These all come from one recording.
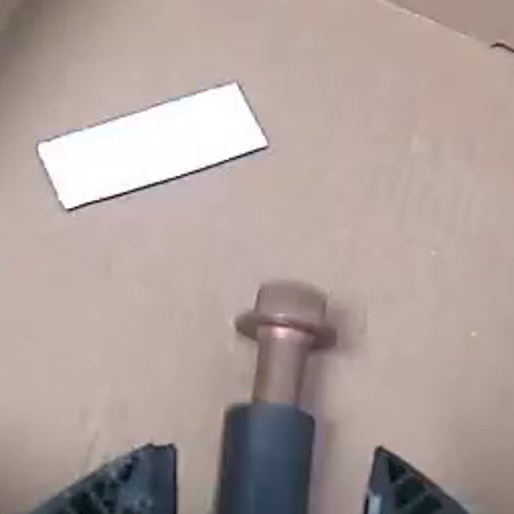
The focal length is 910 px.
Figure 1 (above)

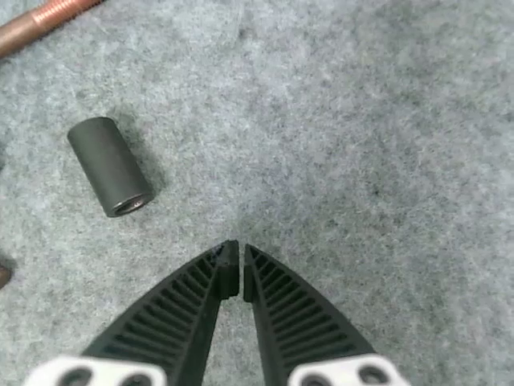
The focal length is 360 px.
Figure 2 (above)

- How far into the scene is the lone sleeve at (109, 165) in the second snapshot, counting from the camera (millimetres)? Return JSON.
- {"result_mm": 130}
